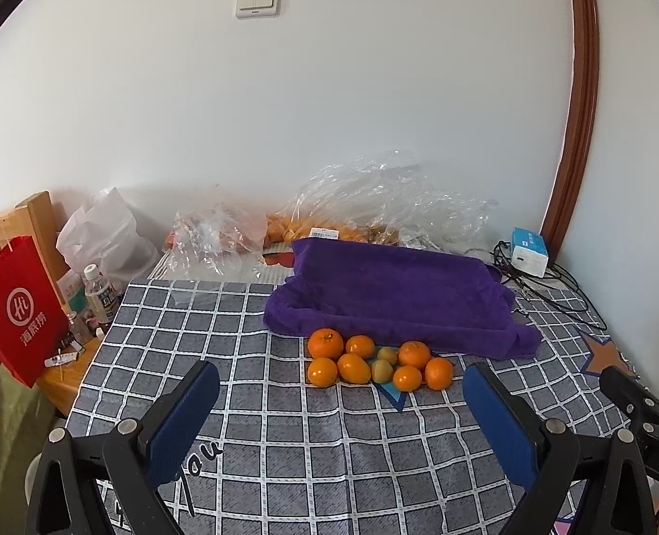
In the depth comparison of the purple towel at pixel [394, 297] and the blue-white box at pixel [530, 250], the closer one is the purple towel.
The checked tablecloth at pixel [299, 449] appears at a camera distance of 24.2 cm.
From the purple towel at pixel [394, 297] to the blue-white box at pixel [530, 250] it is 35.9 cm.
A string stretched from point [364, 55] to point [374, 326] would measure 52.5 cm.
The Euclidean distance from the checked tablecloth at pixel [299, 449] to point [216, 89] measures 64.7 cm.
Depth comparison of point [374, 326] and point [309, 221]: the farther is point [309, 221].
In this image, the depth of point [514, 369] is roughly 33.2 cm.
